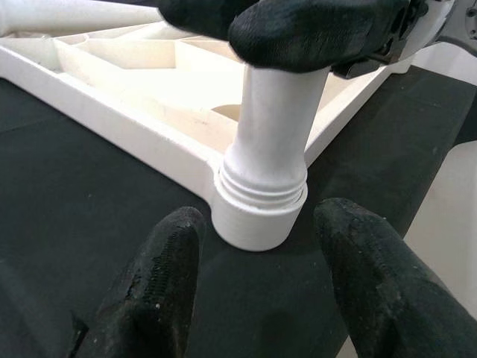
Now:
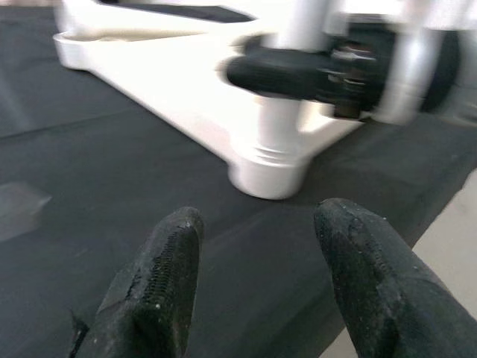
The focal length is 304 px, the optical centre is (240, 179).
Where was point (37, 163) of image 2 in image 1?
out of view
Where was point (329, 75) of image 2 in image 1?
moved
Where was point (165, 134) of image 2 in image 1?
[96, 152]
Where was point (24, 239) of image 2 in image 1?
out of view
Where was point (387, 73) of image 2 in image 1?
moved
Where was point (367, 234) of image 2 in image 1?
on the gripper
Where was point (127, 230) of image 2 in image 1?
[33, 302]
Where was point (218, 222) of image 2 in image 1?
hidden
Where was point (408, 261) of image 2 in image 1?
on the gripper
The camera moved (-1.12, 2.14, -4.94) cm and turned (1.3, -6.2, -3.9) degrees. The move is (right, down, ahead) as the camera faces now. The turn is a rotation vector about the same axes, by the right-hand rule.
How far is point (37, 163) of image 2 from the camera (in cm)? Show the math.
In image 1: out of view, so can't triangulate
Estimated depth ≈ 24.1 cm
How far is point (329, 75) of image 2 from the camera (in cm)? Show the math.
In image 1: it moved, so can't triangulate
Estimated depth ≈ 16.9 cm
